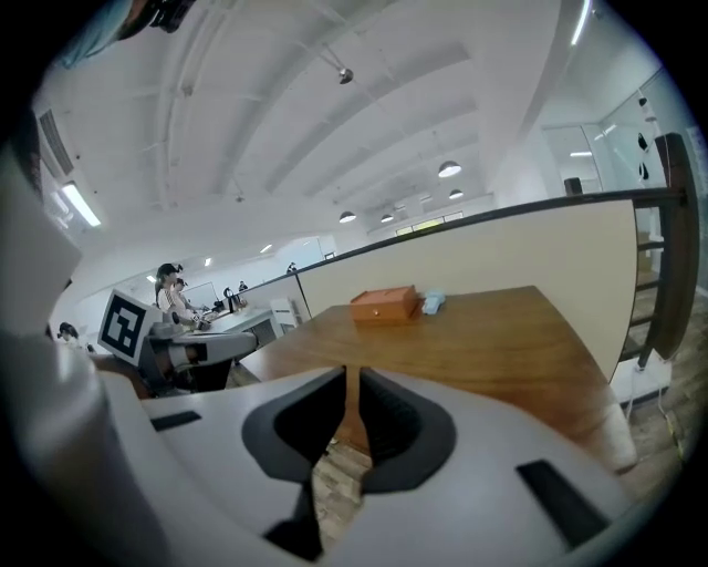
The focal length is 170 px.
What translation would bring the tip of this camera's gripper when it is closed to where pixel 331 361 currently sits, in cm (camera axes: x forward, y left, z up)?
(32.4, 6.0, -16.0)

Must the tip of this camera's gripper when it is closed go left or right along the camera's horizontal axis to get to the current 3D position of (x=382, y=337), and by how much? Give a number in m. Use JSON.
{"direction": "right", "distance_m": 0.087}

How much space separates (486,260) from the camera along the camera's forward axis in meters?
0.50

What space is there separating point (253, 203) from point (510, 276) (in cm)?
541.6

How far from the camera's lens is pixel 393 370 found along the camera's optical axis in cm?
33.0

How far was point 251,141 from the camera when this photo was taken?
2240mm

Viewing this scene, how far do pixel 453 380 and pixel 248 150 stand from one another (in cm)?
419.7

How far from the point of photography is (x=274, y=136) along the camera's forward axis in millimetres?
2367

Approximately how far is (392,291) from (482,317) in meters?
0.35

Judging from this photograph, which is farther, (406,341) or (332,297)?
(332,297)

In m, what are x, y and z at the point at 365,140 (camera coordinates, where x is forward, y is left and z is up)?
(3.038, -0.218, 3.194)

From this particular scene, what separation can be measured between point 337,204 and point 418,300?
5761mm

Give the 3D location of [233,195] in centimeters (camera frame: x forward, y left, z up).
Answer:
(338.0, 307.6, 223.1)

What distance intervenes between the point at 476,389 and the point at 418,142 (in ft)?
16.02

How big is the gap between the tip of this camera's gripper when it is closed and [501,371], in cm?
29.9

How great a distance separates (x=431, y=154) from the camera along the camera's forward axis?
11.966 feet

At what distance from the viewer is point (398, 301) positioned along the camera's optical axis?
551mm

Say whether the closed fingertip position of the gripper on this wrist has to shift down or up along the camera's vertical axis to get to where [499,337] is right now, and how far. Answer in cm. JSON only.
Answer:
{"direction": "down", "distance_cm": 6.6}

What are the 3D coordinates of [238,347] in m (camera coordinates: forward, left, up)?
(0.160, 0.133, -0.072)

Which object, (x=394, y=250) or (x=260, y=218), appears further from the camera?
(x=260, y=218)

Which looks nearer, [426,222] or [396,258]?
[396,258]

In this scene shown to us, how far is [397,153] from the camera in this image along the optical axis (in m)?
3.56

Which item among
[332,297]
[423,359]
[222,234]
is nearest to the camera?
[423,359]

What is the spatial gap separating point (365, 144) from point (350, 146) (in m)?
0.36

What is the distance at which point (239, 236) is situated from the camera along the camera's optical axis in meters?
4.06

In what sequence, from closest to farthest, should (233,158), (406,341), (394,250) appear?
(406,341) → (394,250) → (233,158)

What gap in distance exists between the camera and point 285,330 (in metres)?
1.50
